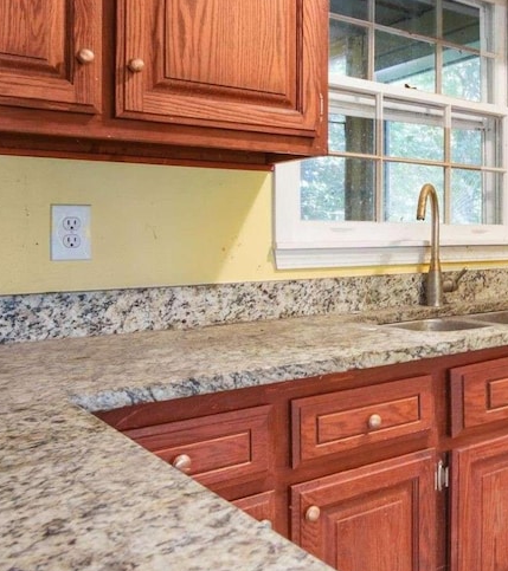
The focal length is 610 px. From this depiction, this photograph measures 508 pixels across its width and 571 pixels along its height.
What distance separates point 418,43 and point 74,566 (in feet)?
6.92

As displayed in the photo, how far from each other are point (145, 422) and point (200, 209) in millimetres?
734

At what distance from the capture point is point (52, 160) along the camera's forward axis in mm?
1453

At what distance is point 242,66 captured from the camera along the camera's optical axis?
1.31 m

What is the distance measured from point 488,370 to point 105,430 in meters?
1.00

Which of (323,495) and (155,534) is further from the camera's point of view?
(323,495)

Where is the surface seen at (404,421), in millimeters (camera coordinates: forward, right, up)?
(1344, 326, -292)

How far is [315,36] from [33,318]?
0.92 meters

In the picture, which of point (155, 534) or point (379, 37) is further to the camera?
point (379, 37)

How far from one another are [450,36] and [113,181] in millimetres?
1444

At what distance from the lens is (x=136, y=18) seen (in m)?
1.18

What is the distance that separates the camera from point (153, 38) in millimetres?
1208

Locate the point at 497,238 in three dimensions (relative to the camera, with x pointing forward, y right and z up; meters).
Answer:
(2.25, 0.91, 0.18)

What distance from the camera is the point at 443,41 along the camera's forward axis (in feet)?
7.10

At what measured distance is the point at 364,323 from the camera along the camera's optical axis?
174 cm

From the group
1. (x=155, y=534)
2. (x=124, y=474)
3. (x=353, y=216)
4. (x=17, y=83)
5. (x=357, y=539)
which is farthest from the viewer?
(x=353, y=216)

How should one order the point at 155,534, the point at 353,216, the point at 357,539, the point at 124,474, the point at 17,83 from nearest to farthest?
the point at 155,534 → the point at 124,474 → the point at 17,83 → the point at 357,539 → the point at 353,216

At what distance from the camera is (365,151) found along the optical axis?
202 centimetres

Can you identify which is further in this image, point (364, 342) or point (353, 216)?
point (353, 216)

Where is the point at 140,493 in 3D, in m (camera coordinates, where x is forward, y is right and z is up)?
(0.59, -0.10, -0.19)

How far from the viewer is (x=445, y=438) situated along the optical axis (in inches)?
55.9

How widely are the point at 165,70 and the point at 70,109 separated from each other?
0.69 feet

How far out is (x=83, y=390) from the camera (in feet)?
3.26
